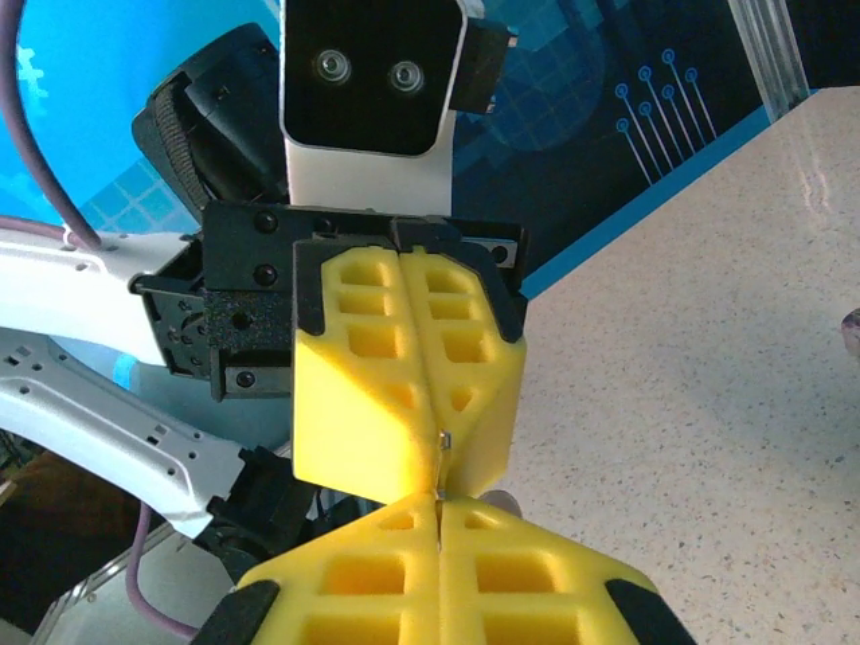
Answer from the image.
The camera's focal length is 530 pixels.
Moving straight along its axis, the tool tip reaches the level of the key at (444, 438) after 0.2in.
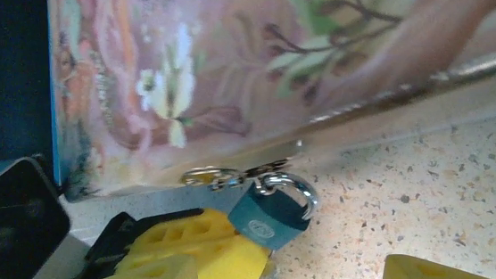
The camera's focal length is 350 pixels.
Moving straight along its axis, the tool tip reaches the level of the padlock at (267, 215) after 1.3in.
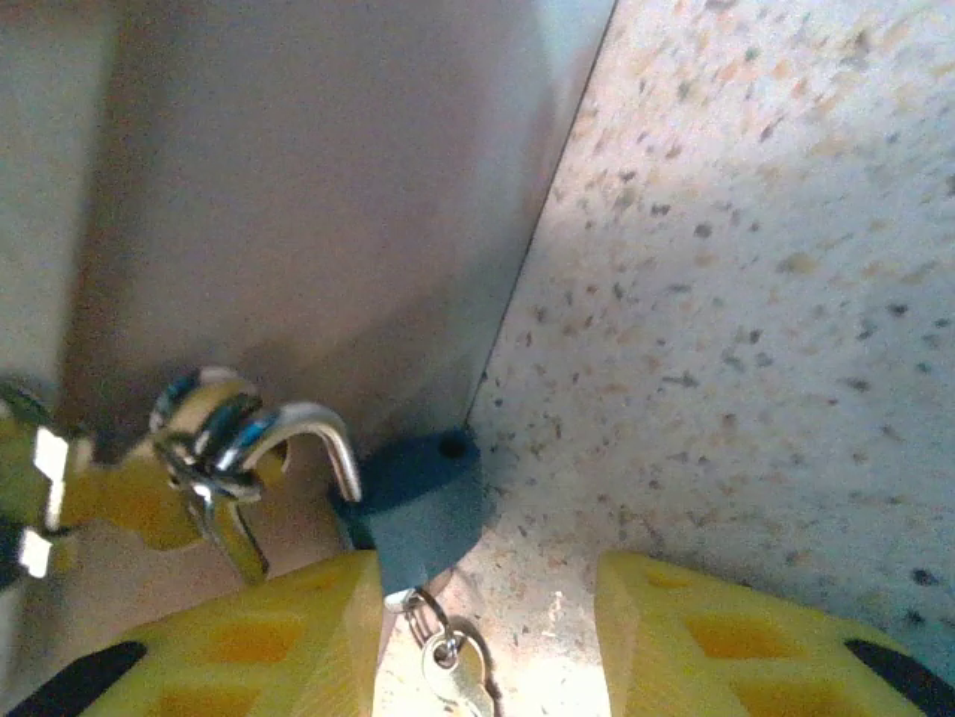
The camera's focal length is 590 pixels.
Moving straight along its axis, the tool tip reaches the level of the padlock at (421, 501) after 0.2in.
